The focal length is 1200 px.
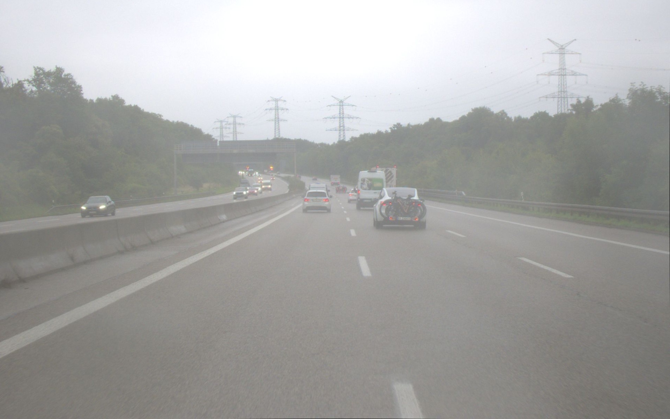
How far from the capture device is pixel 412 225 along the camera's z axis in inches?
1689

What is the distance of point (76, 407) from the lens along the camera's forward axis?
8464 millimetres

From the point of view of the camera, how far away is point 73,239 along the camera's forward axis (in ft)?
75.4

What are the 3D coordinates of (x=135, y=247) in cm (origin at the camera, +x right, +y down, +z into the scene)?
(-475, 99, 2879)

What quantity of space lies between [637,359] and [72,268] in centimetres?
1333

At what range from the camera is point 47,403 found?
858 cm

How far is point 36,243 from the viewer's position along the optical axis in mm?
20248

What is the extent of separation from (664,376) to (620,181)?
5832 cm

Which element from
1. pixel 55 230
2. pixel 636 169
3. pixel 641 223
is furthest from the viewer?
pixel 636 169

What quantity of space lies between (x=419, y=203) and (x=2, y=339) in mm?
32138

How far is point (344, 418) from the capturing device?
26.4ft

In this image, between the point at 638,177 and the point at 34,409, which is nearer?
the point at 34,409

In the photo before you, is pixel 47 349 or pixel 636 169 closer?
pixel 47 349

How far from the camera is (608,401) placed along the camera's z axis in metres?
8.80

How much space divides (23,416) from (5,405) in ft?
1.44

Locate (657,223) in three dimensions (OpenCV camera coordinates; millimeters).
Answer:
(12702, 714, 46722)

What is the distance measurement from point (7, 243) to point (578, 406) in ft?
39.8

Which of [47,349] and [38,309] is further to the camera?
[38,309]

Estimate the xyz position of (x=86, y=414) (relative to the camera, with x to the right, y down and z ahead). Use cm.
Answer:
(-167, 140, 808)

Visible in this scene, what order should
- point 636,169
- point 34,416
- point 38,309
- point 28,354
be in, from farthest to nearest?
point 636,169, point 38,309, point 28,354, point 34,416

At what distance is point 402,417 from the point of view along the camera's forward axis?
8.10 m

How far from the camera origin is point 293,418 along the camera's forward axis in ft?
26.5

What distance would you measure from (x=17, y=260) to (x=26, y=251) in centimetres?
69
